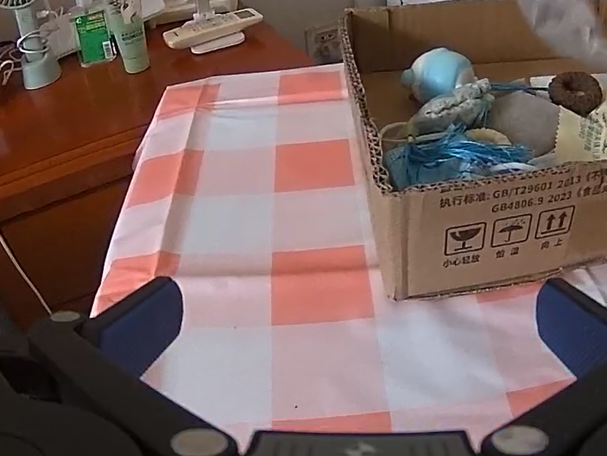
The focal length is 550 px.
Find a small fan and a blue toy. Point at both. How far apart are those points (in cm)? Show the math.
Small fan: at (19, 6), depth: about 59.4 cm
Blue toy: at (439, 74), depth: about 38.2 cm
Offset in the image plane: about 51.7 cm
Depth offset = 59.4 - 38.2 = 21.2 cm
Distance = sqrt(offset in the image plane^2 + depth offset^2) = sqrt(51.7^2 + 21.2^2) = 55.9 cm
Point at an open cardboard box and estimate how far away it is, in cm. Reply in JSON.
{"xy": [556, 241], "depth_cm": 26.9}
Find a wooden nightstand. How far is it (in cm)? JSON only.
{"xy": [74, 131], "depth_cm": 54.4}
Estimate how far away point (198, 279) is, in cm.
29.6
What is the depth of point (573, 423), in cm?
6.1
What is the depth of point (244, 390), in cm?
24.1
